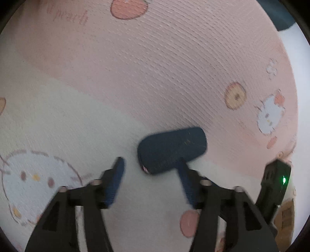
Question: Determine the distance from the case at (x=172, y=149) to pixel (x=225, y=135). Tell me briefly.
Answer: Straight line: 169 mm.

Question: Determine the distance from pixel (x=126, y=108) to pixel (x=75, y=182). Tell me briefly.
Answer: Straight line: 146 mm.

Question: Determine the distance from pixel (x=64, y=67) to pixel (x=246, y=95). Tell me briefly.
Answer: Straight line: 392 mm.

Question: Determine the distance from pixel (x=169, y=87) to pixel (x=242, y=132). Tell me briefly.
Answer: Straight line: 242 mm.

Question: Find the distance between the case at (x=172, y=149) and the camera. Answer in a sentence.
Answer: The depth is 183 mm.

Question: Tell me the distance from the viewpoint to pixel (x=75, y=182). Tell me briefly.
Answer: 109 mm, roughly.

